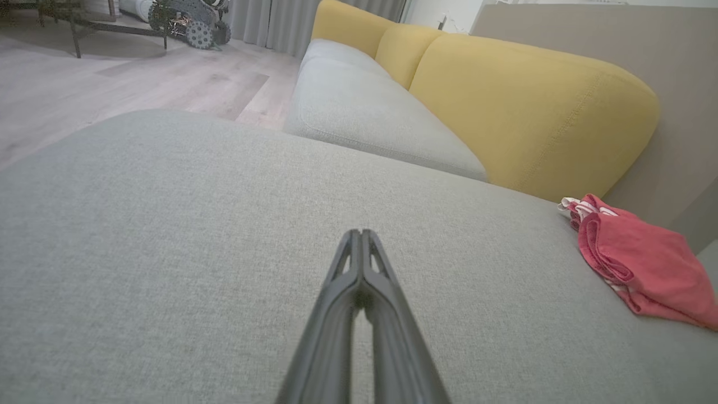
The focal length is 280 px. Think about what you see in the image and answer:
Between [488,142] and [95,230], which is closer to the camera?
[95,230]

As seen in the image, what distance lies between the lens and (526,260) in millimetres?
333

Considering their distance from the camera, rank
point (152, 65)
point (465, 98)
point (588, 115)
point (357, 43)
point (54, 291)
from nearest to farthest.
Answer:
point (54, 291)
point (588, 115)
point (465, 98)
point (152, 65)
point (357, 43)

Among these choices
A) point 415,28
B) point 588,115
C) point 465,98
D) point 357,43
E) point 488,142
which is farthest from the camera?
point 357,43

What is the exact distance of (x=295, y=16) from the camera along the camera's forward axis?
9.921 ft

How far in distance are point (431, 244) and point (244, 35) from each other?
3.719m

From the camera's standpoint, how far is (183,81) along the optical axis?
153.9 cm

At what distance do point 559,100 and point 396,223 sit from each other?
24.96 inches

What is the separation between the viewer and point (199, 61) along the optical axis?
194.2 centimetres

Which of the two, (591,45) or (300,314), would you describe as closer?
(300,314)

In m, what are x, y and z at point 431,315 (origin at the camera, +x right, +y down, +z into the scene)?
(0.061, 0.085, 0.231)

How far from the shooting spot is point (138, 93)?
1.232 m

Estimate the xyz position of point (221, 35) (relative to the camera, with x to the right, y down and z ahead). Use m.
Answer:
(-1.276, -1.671, 2.498)

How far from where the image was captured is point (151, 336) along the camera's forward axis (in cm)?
16.0

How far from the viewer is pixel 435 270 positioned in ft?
0.894

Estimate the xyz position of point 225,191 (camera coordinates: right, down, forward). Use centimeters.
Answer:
(-13.5, -2.4, 27.7)

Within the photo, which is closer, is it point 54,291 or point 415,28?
point 54,291

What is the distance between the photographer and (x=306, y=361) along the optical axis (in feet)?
0.184

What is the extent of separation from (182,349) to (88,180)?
197 millimetres

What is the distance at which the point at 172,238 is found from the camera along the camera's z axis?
214 mm

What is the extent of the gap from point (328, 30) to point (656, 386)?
115.10 inches

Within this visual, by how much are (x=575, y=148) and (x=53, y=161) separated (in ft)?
3.073

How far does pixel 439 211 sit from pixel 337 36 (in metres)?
2.674
